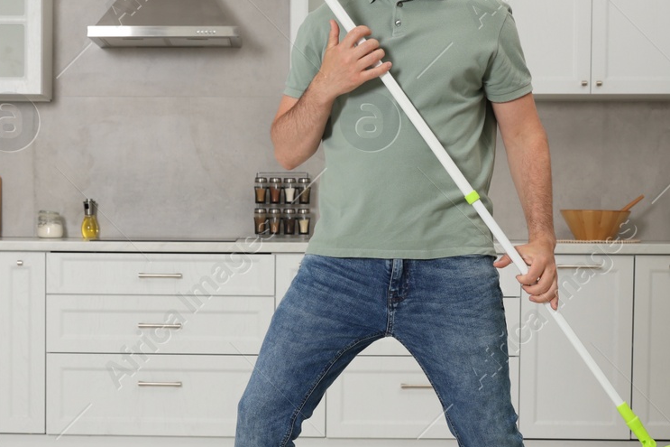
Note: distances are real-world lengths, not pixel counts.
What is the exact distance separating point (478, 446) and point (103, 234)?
2685 millimetres

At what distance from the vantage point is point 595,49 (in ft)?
14.1

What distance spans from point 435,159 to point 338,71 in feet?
0.77

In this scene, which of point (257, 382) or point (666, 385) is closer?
point (257, 382)

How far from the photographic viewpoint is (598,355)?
13.3ft

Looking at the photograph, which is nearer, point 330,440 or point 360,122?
point 360,122

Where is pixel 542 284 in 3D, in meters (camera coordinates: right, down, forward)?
(0.36, 0.11, 2.06)

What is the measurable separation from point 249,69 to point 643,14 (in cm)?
143

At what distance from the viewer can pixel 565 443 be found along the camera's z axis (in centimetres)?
408

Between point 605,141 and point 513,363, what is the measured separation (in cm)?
108

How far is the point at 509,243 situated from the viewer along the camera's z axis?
2.09 metres

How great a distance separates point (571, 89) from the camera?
431cm

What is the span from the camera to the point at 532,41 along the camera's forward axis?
14.0 ft

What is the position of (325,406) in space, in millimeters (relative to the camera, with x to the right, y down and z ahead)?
(-34, 625, 3950)

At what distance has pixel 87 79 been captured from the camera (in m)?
4.50

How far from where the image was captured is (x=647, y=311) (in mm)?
4065

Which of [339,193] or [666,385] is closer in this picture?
[339,193]

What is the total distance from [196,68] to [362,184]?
257 centimetres

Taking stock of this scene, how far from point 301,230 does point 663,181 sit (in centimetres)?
140

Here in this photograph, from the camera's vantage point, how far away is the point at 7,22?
4.18 meters

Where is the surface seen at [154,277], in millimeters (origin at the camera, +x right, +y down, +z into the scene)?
(-620, 185, 3948)
